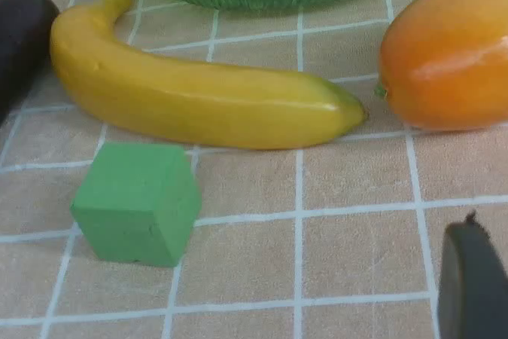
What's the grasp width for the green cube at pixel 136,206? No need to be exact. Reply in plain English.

The physical width of the green cube at pixel 136,206 comes out to 5 cm.

